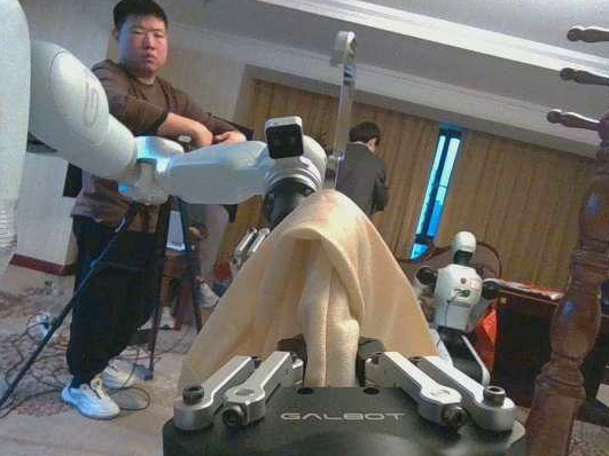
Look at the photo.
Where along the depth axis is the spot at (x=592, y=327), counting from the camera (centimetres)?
84.9 cm.

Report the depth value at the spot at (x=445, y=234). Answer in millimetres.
5033 mm.

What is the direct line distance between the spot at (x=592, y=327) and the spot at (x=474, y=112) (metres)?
3.846 m.

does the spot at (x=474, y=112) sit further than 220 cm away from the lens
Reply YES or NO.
YES.

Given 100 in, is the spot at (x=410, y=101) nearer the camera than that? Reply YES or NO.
NO.

